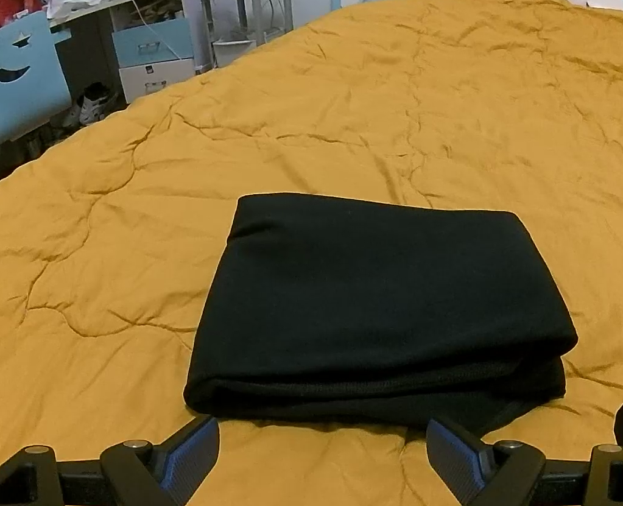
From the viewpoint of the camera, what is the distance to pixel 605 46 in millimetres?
1076

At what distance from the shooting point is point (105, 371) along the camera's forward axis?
0.899 ft

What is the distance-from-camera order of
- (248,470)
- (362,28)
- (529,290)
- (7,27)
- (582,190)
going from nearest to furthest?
(248,470)
(529,290)
(582,190)
(362,28)
(7,27)

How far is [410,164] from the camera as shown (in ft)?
1.699

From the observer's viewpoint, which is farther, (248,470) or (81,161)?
(81,161)

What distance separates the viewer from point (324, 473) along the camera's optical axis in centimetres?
20.4

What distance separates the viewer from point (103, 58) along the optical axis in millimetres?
2012

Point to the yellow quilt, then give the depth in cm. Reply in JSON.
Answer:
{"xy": [442, 109], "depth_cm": 67.5}

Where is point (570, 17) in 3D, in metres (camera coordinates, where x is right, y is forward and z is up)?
(0.831, 1.177, 0.802)

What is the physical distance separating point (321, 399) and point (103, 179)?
1.348 ft

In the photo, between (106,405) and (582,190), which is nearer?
(106,405)

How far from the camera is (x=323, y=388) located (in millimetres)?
217

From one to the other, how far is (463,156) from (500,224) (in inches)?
10.07

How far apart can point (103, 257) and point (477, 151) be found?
456mm

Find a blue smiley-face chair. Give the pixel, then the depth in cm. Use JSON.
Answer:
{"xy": [16, 73], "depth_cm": 144.6}

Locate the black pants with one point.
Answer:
(374, 304)

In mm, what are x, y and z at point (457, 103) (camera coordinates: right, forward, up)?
(241, 712, 257)

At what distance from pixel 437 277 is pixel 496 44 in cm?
110.1

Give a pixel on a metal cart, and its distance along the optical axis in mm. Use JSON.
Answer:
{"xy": [246, 6], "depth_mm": 1808}

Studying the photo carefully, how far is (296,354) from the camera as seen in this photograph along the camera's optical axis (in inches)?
8.97

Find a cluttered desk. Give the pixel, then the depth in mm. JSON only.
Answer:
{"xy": [106, 13], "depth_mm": 1800}

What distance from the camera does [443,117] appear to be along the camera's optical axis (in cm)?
65.2
